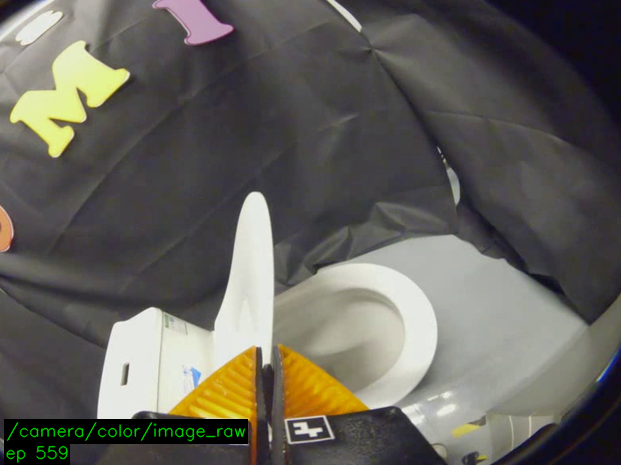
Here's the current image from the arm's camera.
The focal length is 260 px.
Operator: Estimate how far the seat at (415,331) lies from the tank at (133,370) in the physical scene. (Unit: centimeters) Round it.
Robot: 54cm
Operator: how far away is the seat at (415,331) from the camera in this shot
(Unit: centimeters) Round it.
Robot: 37cm
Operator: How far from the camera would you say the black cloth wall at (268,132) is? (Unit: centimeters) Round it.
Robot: 76cm
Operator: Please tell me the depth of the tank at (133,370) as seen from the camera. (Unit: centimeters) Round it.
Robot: 34cm
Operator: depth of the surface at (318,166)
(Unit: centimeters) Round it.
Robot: 91cm
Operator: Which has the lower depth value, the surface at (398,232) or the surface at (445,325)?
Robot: The surface at (445,325)
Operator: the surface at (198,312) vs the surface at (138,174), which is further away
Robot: The surface at (198,312)
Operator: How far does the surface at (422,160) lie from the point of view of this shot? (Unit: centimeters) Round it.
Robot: 83cm
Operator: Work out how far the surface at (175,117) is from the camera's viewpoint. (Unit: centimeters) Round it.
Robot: 60cm
